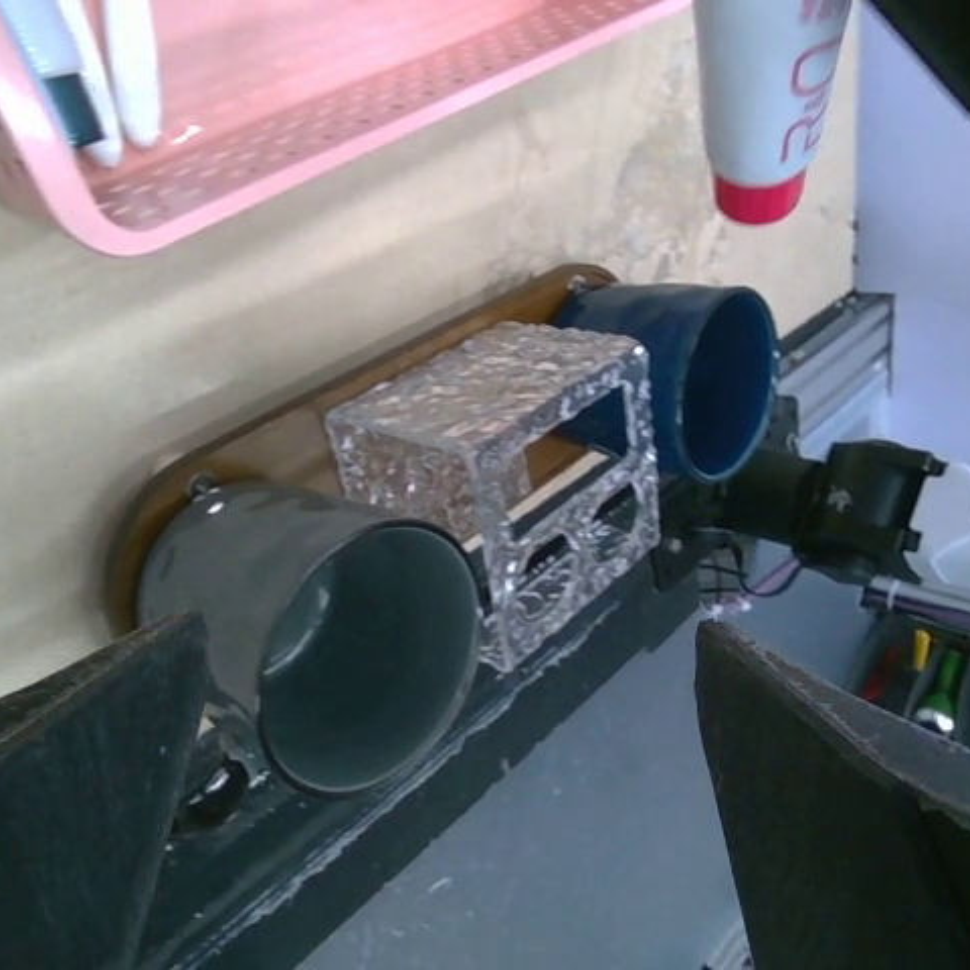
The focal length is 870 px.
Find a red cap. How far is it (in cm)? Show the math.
Pixel: (756, 203)
Edges: (716, 203), (801, 196)
Apparent span = √((801 - 716)² + (203 - 196)²) = 85 px
True span ≈ 2.4 cm
Distance from the camera = focal length × true span / apparent span = 870 × 2.4 / 85 = 24.6 cm
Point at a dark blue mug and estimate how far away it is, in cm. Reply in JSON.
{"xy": [710, 405], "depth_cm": 44.0}
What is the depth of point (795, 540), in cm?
56.4
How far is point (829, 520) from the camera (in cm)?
54.0
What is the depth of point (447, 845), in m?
0.488
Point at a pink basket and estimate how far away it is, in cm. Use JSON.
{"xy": [300, 79], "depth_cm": 33.1}
